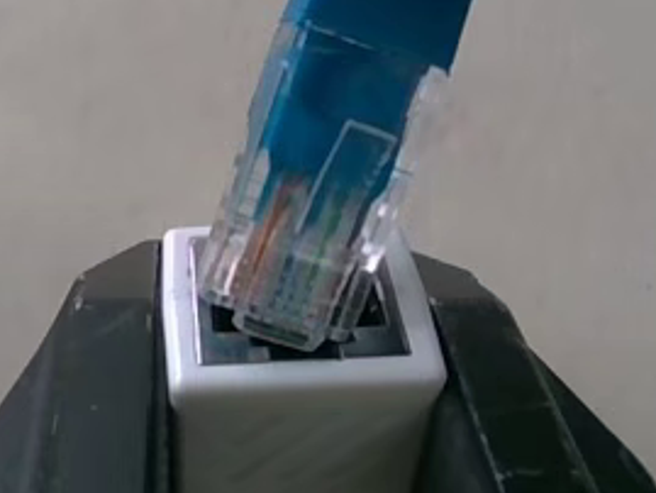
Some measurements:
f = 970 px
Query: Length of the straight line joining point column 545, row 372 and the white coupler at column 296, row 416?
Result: 1.9 cm
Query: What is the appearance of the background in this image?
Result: A plain, greyish-beige surface.
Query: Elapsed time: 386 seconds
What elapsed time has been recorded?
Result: The recorded elapsed time is 386 seconds.
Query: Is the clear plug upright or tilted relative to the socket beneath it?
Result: It is tilted.
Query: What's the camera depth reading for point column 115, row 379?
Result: 6.9 cm
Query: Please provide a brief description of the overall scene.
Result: A blue cable ending in a clear plastic plug is positioned at the opening of a white, box-shaped connector. Dark gripper jaws hold the connector from both sides. The background is plain and greyish-beige.
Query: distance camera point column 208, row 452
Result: 7.2 cm
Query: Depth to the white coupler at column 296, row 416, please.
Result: 7.2 cm
